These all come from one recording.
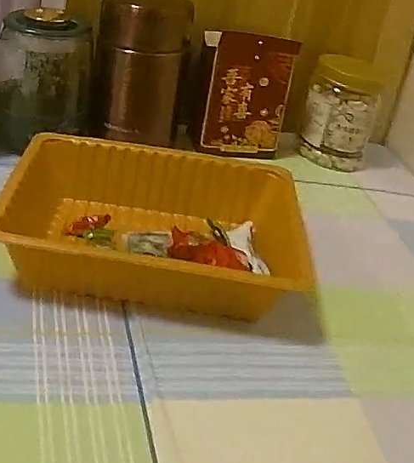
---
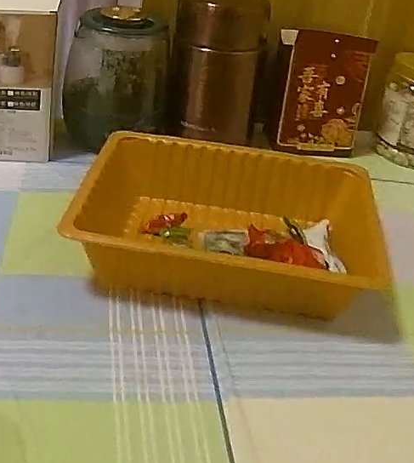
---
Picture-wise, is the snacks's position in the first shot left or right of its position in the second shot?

left

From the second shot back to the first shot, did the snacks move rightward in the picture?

no

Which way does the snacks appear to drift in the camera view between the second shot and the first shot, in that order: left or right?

left

